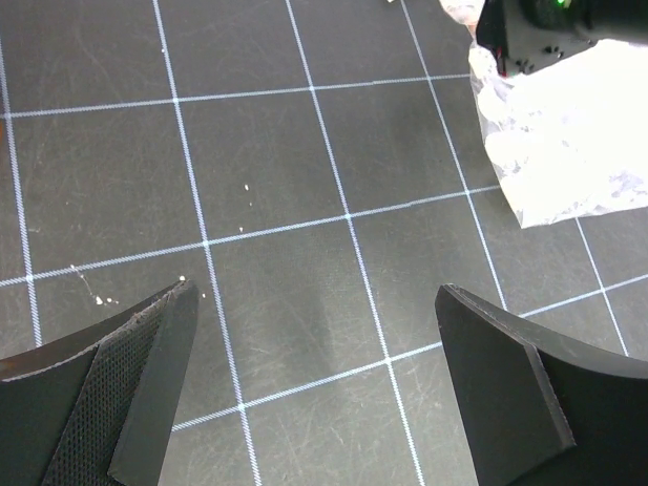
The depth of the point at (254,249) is 28.4 centimetres.
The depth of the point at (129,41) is 29.6 centimetres.
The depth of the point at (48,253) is 25.0 centimetres.
